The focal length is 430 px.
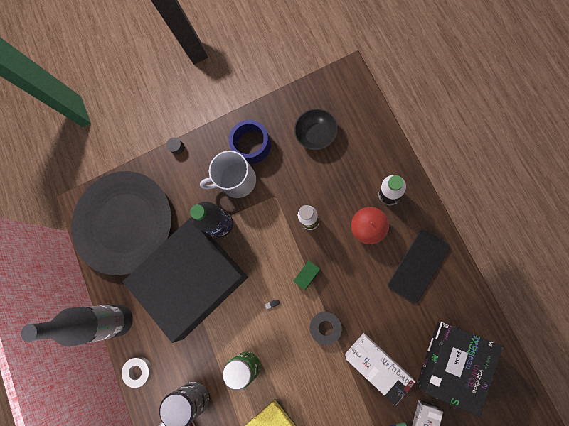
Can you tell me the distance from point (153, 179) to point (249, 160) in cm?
25.8

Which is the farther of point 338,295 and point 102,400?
point 102,400

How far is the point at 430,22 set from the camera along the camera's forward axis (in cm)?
201.1

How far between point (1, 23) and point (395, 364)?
2673 mm

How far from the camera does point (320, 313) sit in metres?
0.955

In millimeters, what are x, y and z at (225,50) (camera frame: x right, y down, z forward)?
(-296, -814, 2130)

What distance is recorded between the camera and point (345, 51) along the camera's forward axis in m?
2.043

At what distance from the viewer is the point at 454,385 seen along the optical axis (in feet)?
2.694

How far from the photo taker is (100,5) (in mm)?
2275

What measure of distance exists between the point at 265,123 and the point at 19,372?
804mm

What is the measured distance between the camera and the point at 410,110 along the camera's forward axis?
1950 mm

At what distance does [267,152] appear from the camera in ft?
3.416

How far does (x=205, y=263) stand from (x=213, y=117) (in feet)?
4.168

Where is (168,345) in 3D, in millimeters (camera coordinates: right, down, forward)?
(-273, 313, 1008)

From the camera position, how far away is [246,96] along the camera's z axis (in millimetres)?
2070

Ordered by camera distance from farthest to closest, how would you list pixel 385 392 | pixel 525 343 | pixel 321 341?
pixel 525 343, pixel 321 341, pixel 385 392

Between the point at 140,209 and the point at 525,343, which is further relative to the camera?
the point at 525,343
